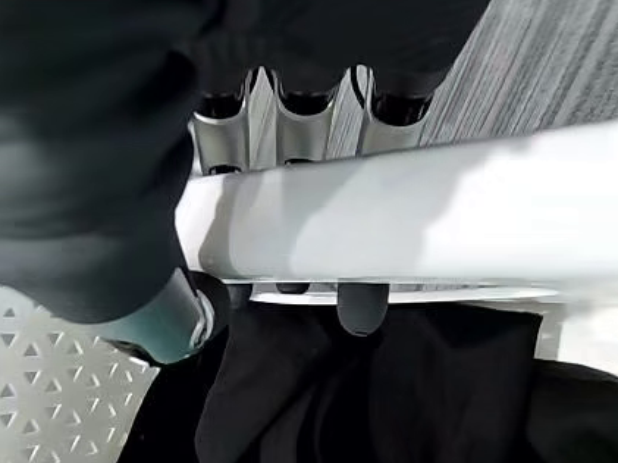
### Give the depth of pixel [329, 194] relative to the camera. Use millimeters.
About 92 mm from the camera.

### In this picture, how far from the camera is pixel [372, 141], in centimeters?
13.5 cm or so.

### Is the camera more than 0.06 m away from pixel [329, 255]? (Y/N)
Y

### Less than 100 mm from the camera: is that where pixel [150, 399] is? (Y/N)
N

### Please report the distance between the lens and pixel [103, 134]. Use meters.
The camera is 0.051 m from pixel [103, 134].

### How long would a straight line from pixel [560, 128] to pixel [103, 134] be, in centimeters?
The distance is about 6.6 cm.

